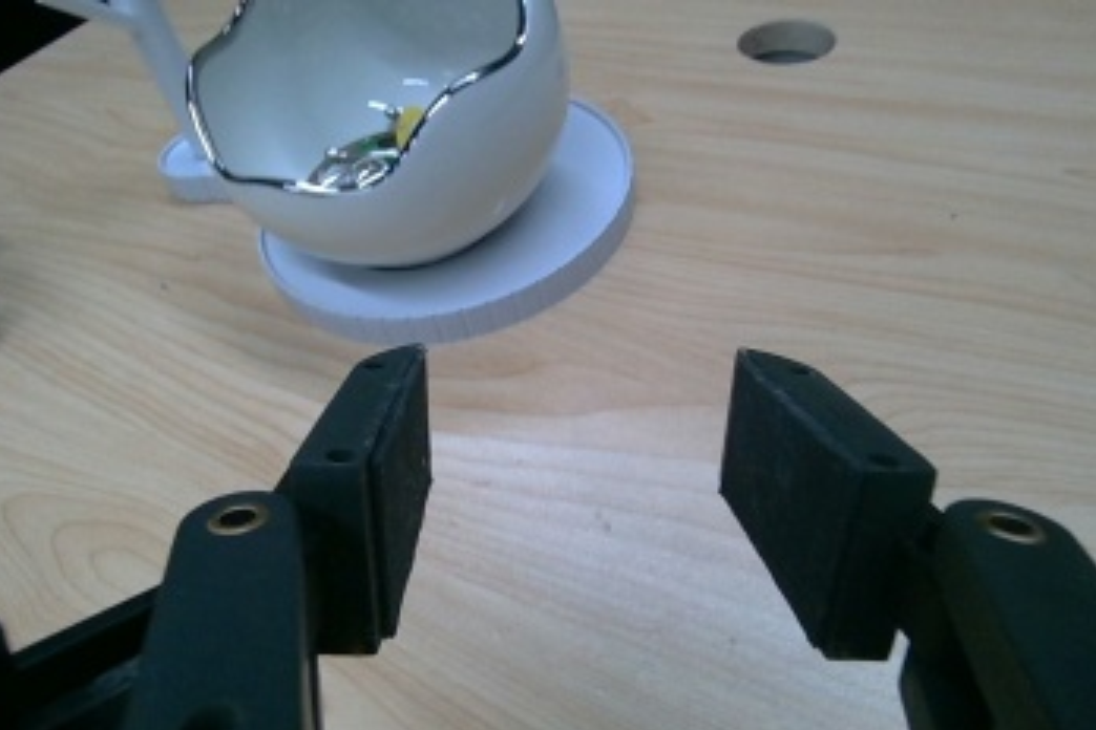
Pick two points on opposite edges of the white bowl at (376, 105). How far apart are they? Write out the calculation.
Real span ≈ 12.6 cm
Edges: (199, 133), (559, 133)
Span in the image = 559 - 199 = 360 px
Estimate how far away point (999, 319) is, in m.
0.228
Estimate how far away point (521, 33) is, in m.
0.211
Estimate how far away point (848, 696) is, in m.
0.166
